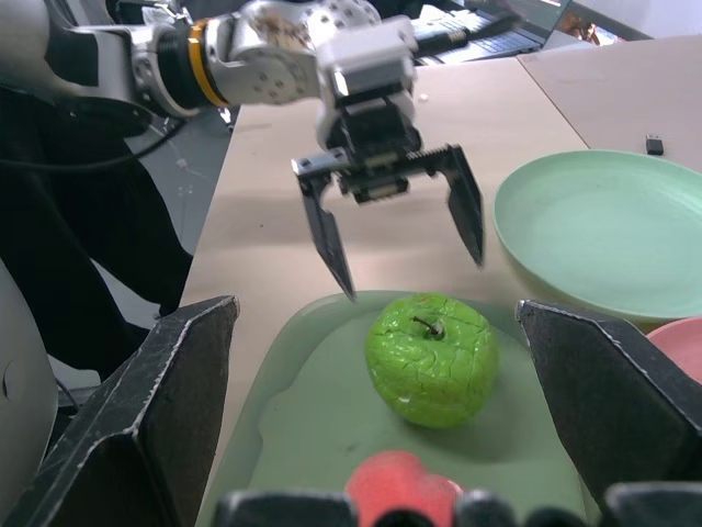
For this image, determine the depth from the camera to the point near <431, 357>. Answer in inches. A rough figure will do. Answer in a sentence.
I'd say 9 in.
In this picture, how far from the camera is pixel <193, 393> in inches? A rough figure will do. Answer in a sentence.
It's 3 in away.
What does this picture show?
A robot arm with a dark two-fingered gripper reaches over a table holding a green apple on a green tray, a reddish object and some plates, with another gripper's dark jaws in the foreground.
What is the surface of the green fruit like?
It is shiny and covered in wrinkles or crack-like lines.
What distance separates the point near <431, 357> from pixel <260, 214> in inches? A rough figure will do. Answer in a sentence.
It comes to 10 in.
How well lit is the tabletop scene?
Fairly bright and evenly lit
